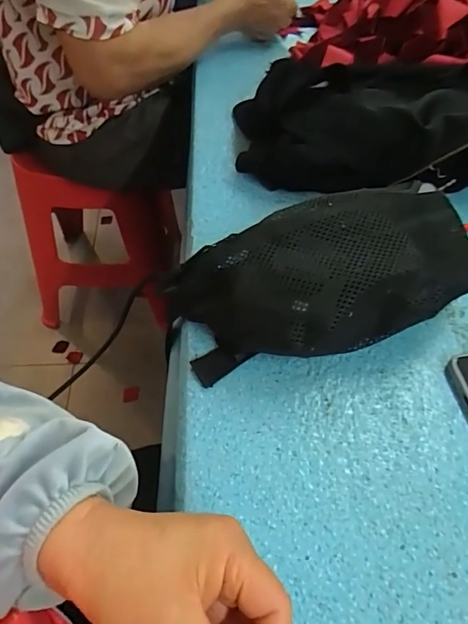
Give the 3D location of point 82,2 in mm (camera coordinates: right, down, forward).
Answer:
(-167, -343, 485)

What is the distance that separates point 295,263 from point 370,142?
0.216 m

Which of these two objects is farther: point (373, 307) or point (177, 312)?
point (177, 312)

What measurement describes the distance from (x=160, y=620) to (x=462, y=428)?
257 millimetres

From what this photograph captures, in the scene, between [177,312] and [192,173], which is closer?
[177,312]

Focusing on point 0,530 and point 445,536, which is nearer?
point 0,530

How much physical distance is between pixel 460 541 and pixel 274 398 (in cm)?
15.7

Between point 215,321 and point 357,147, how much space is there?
25.5cm

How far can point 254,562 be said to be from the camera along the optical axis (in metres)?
0.218

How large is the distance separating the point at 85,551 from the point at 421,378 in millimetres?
276

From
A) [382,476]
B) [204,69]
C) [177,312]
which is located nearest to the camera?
[382,476]

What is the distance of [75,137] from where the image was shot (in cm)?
70.6

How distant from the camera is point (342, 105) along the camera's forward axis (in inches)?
18.25

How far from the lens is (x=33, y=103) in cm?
68.4

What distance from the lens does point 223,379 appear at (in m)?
0.357

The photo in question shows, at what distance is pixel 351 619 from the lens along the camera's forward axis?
0.887 ft

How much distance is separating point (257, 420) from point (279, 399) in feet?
0.082

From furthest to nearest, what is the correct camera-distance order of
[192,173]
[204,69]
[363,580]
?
[204,69], [192,173], [363,580]

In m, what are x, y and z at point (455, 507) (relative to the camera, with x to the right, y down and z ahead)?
(0.155, 0.136, 0.308)

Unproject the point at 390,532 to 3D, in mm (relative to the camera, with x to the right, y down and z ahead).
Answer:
(105, 147, 298)

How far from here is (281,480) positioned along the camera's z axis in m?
0.315

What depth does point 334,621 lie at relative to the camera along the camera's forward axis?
0.270 metres

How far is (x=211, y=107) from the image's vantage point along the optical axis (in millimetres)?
569
